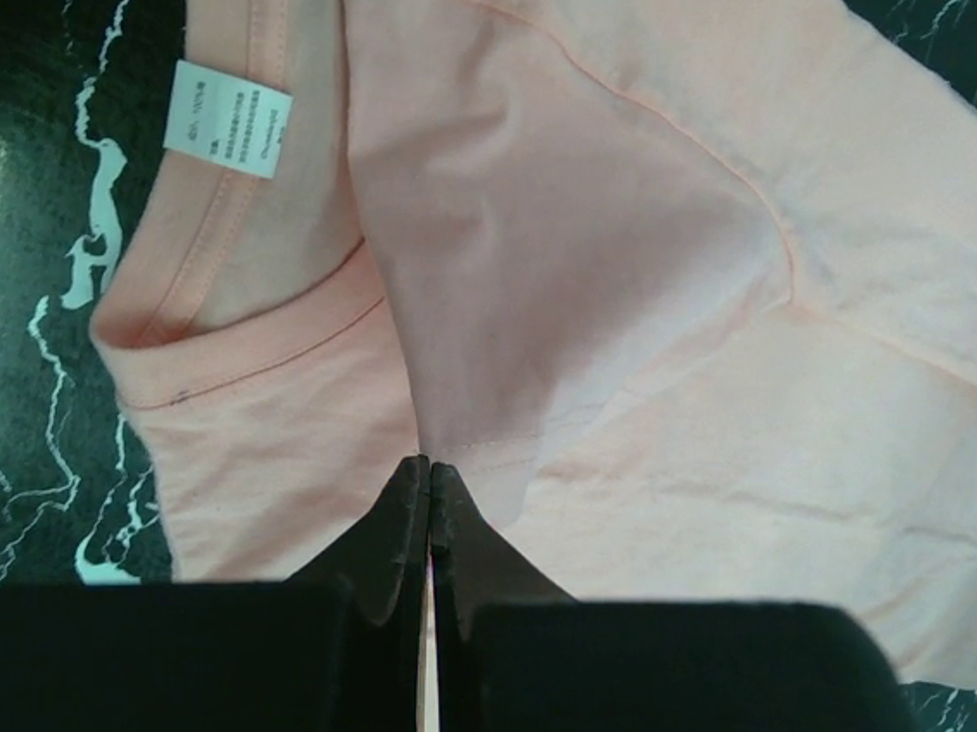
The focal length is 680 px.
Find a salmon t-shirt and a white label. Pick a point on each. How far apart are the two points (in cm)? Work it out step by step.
Salmon t-shirt: pixel (617, 242), depth ≈ 25.6 cm
White label: pixel (228, 121), depth ≈ 20.1 cm
Difference across the image ≈ 13.3 cm
Depth difference = 25.6 - 20.1 = 5.5 cm
Total distance = sqrt(difference across the image^2 + depth difference^2) = sqrt(13.3^2 + 5.5^2) = 14.4 cm
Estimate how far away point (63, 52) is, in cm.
18.4
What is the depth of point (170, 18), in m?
0.19
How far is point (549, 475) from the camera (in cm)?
30.0
